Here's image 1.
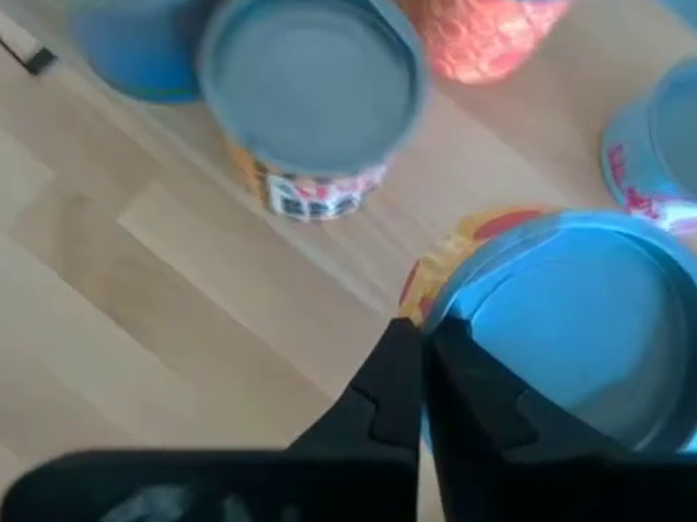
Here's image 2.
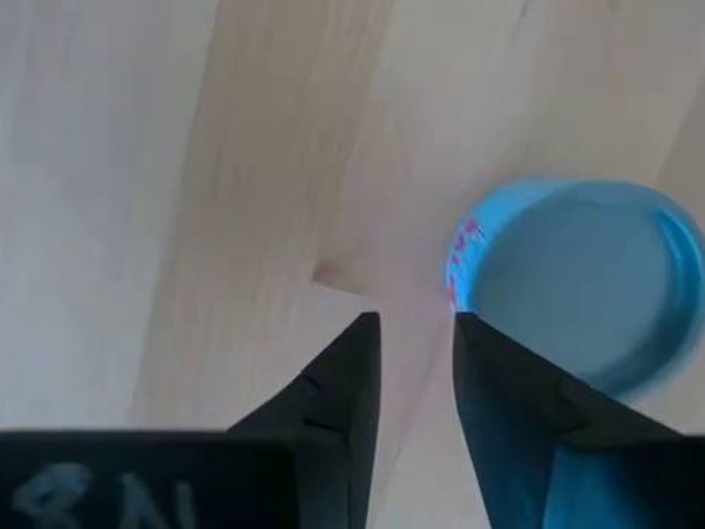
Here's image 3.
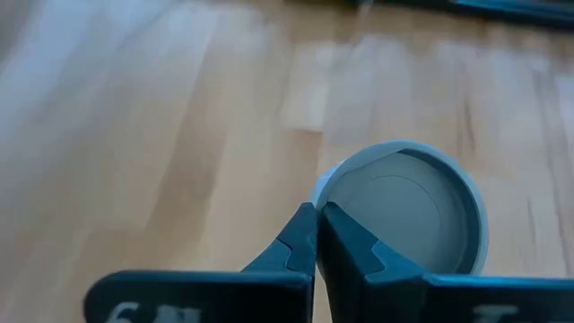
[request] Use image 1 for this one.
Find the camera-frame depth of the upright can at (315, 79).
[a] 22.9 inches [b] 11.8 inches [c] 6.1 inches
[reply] c
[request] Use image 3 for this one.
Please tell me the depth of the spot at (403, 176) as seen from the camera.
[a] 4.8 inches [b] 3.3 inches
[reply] a
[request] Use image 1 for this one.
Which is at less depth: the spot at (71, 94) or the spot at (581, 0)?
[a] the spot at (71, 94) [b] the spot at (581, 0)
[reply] b
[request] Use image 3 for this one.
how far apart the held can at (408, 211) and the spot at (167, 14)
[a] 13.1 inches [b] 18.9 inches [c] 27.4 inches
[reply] a
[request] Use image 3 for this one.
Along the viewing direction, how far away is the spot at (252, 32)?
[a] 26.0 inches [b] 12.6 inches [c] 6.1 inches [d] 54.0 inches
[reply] b
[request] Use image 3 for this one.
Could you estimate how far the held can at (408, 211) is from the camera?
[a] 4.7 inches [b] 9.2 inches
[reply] a
